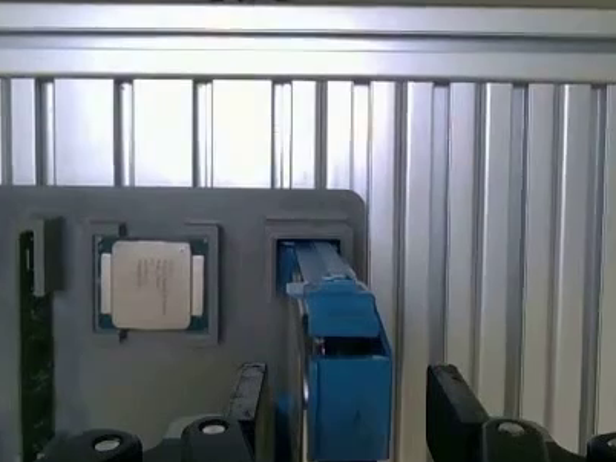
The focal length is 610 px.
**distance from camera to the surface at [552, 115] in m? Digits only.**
0.302

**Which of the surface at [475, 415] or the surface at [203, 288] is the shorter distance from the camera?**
surface at [475, 415]

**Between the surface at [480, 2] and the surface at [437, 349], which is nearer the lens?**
surface at [437, 349]

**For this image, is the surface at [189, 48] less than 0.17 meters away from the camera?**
nope

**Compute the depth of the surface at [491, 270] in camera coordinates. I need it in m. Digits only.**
0.309

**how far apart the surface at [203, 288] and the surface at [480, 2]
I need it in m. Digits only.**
0.980

